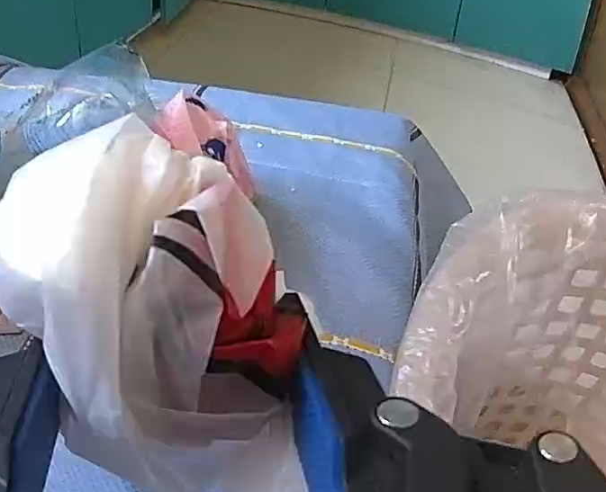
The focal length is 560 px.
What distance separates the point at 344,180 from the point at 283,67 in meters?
1.149

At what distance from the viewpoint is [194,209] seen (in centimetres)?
9.6

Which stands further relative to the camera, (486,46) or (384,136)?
(486,46)

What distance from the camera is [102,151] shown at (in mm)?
96

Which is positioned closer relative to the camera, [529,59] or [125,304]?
[125,304]

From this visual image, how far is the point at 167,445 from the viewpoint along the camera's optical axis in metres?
0.100

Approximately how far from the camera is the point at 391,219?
0.296 meters

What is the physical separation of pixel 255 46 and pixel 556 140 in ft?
2.820

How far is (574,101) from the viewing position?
1526 mm

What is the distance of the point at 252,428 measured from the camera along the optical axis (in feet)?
0.356

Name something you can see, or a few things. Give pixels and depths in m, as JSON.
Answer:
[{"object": "crumpled white plastic bag", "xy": [115, 254], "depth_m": 0.091}]

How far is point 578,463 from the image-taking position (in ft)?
0.238

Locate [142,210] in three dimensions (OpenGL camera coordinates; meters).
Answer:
(-0.029, 0.006, -0.097)

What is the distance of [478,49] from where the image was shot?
160.9 centimetres

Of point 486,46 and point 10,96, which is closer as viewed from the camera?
point 10,96

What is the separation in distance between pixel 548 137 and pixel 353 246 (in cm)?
126.7

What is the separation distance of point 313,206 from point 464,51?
1.535 meters

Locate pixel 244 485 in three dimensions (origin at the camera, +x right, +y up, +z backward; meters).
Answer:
(-0.011, -0.057, -0.123)
